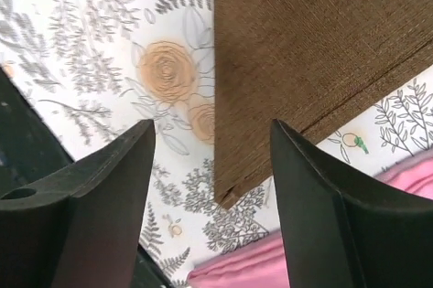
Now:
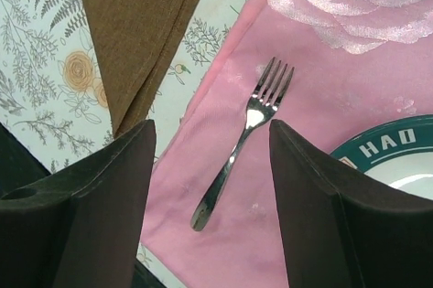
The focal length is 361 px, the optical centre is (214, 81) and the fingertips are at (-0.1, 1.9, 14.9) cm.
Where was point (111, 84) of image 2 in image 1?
[232, 128]
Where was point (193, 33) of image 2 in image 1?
[401, 101]
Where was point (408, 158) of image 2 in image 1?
out of view
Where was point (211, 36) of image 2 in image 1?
[432, 118]
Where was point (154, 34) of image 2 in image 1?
[329, 77]
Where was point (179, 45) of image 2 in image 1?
[368, 109]
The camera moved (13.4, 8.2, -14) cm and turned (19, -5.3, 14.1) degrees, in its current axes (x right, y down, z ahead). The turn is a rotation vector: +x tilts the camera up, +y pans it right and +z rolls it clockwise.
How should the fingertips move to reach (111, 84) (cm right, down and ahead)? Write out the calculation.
Match in image 1: (232, 128)
Lens distortion: small
Without the rotation = (232, 128) rotated by (-19, 5.3, -14.1) degrees = (298, 249)
Disparity in x = 298 - 111 = 187 px
Pixels from centre = 298 - 214 = 84 px
Depth = (focal length * move right - pixels from centre * move ahead) / disparity = (361 * 13.4 - 84 * (-14)) / 187 = (4837.4 - (-1176)) / 187 = 6013.4 / 187 = 32.2 cm
Right of the camera = (x - centre x) * depth / focal length = (111 - 214) * 32.2 / 361 = -9.2 cm
Down from the camera = (y - centre y) * depth / focal length = (84 - 81) * 32.2 / 361 = 0.3 cm
Offset = (right, down, depth) - fingertips = (-9.2, 0.3, 32.2) - (-0.1, 1.9, 14.9) = (-9.1, -1.6, 17.3) cm
Would closing now pinch that exact spot? no
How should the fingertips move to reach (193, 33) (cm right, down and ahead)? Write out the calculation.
Match in image 1: (401, 101)
Lens distortion: small
Without the rotation = (401, 101) rotated by (-19, 5.3, -14.1) degrees = (473, 173)
Disparity in x = 473 - 193 = 280 px
Pixels from centre = 473 - 214 = 259 px
Depth = (focal length * move right - pixels from centre * move ahead) / disparity = (361 * 13.4 - 259 * (-14)) / 280 = (4837.4 - (-3626)) / 280 = 8463.4 / 280 = 30.2 cm
Right of the camera = (x - centre x) * depth / focal length = (193 - 214) * 30.2 / 361 = -1.8 cm
Down from the camera = (y - centre y) * depth / focal length = (33 - 81) * 30.2 / 361 = -4.0 cm
Offset = (right, down, depth) - fingertips = (-1.8, -4.0, 30.2) - (-0.1, 1.9, 14.9) = (-1.7, -5.9, 15.3) cm
Would closing now pinch that exact spot? no
